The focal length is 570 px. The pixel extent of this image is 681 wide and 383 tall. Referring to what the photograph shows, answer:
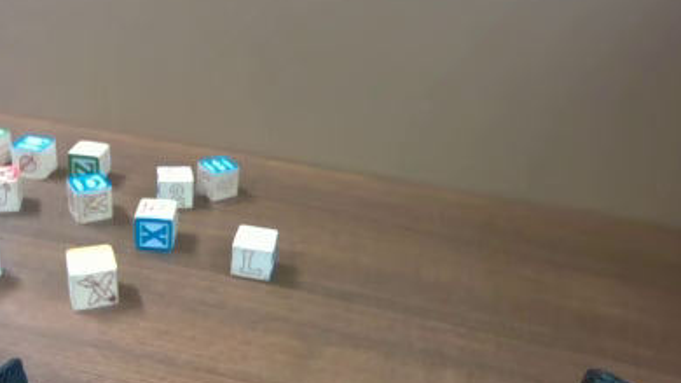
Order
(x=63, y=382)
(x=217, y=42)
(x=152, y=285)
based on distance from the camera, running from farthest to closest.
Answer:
(x=217, y=42), (x=152, y=285), (x=63, y=382)

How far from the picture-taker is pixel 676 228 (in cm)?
63.3

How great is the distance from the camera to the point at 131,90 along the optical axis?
2.045 ft

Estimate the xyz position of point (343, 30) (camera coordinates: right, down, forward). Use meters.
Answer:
(0.001, -0.163, 0.576)

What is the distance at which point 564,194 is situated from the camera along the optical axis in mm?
632

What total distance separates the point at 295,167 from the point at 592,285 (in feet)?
1.026

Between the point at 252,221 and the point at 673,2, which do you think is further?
the point at 673,2

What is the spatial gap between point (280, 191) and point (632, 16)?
1.227ft

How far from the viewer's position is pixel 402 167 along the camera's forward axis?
0.634 metres

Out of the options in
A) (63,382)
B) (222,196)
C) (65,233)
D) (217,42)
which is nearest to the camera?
(63,382)

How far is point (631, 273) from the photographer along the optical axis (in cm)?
52.5

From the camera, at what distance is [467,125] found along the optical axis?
1.992ft

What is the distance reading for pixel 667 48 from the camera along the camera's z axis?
1.832 feet

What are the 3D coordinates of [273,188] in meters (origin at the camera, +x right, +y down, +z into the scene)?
(-0.069, -0.004, 0.572)

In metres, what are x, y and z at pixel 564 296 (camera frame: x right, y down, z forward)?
(0.182, 0.085, 0.475)

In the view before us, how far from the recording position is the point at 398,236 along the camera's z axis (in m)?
0.522

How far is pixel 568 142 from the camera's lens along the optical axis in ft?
1.990

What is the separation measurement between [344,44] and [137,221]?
28.1 centimetres

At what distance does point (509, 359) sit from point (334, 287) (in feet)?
0.435

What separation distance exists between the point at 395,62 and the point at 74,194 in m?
0.334

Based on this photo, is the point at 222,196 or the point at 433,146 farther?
the point at 433,146

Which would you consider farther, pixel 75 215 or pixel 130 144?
pixel 130 144

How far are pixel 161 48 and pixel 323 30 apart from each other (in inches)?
7.00
